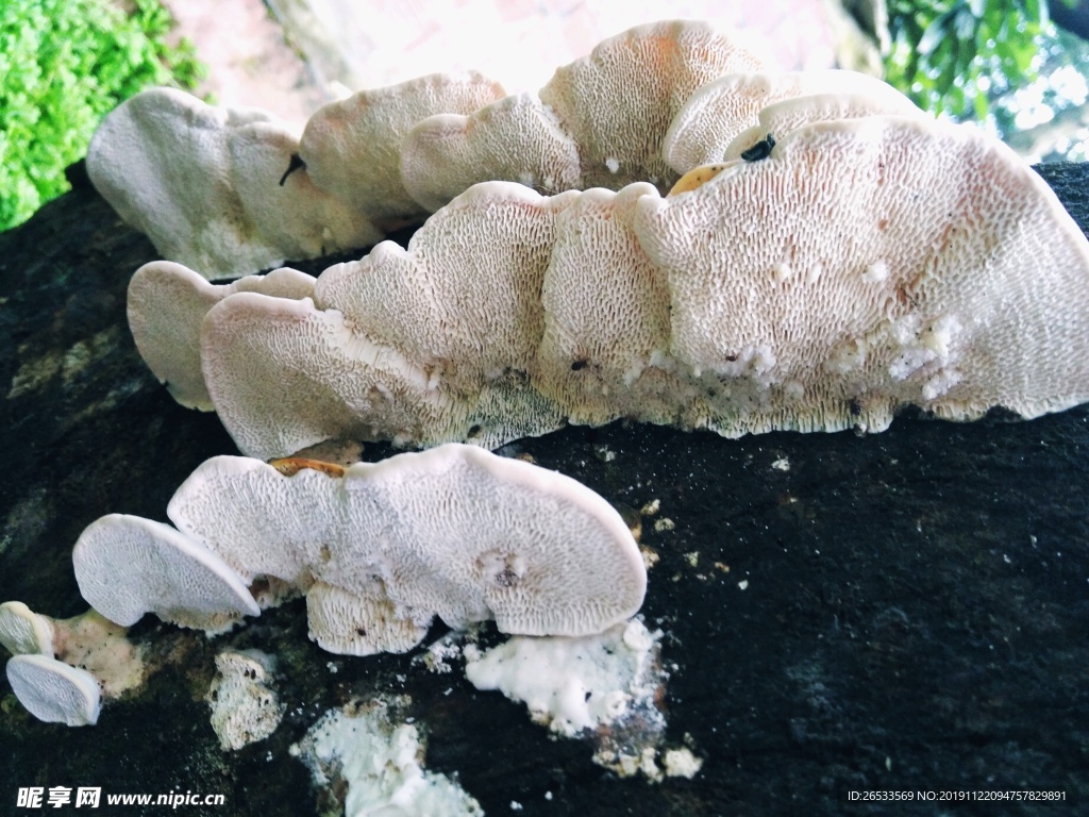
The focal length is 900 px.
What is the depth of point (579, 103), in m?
0.196
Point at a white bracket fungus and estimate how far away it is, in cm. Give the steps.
Position in the image: (392, 151)
Opposite edges: (109, 200), (763, 64)
Size in pixels = sqrt((763 - 109)**2 + (200 - 64)**2) = 668 px
Physical size ~ 16.2 cm
Distance from the camera = focal length * physical size / size in pixels = 900 * 16.2 / 668 = 21.8 cm
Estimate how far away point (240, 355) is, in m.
0.193
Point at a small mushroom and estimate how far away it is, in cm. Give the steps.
Position in the image: (156, 577)
Opposite edges: (74, 550), (260, 611)
Size in pixels = sqrt((260 - 74)**2 + (611 - 550)**2) = 196 px
Physical size ~ 3.8 cm
Distance from the camera = focal length * physical size / size in pixels = 900 * 3.8 / 196 = 17.4 cm
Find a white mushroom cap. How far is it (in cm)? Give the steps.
Position in the image: (422, 543)
Opposite edges: (171, 516), (644, 569)
Size in pixels = sqrt((644 - 171)**2 + (569 - 516)**2) = 476 px
Physical size ~ 8.6 cm
Distance from the camera = focal length * physical size / size in pixels = 900 * 8.6 / 476 = 16.3 cm
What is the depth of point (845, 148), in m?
0.147
